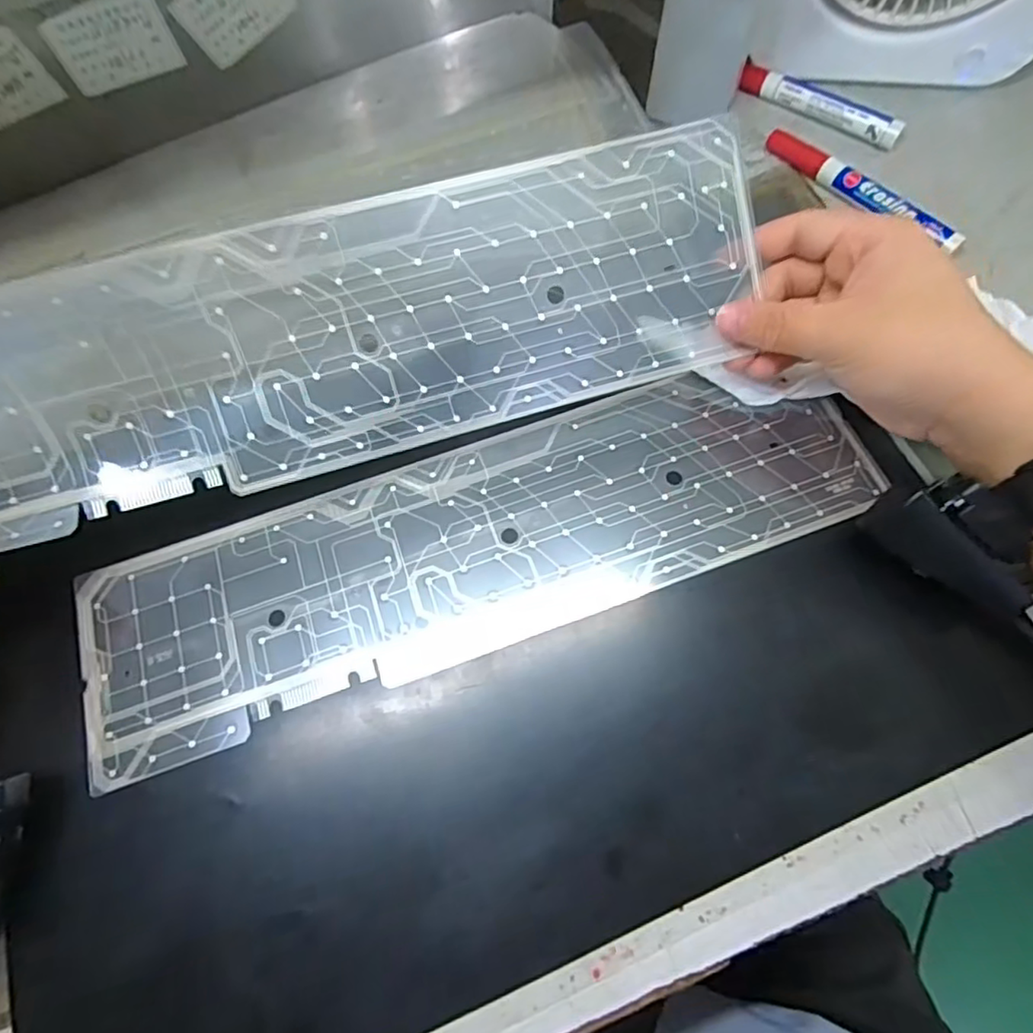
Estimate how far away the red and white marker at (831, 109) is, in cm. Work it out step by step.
Opposite edges: (740, 73), (899, 139)
True size across the line of sight ≈ 11.7 cm
Size in pixels = √((899 - 740)² + (139 - 73)²) = 172 px
Focal length ≈ 610 px
Distance from the camera = focal length · true size / size in pixels = 610 · 11.7 / 172 = 41.5 cm
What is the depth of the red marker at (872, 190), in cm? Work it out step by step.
Opposite edges: (767, 136), (958, 249)
True size across the line of sight ≈ 14.1 cm
Size in pixels = √((958 - 767)² + (249 - 136)²) = 222 px
Distance from the camera = focal length · true size / size in pixels = 610 · 14.1 / 222 = 38.7 cm
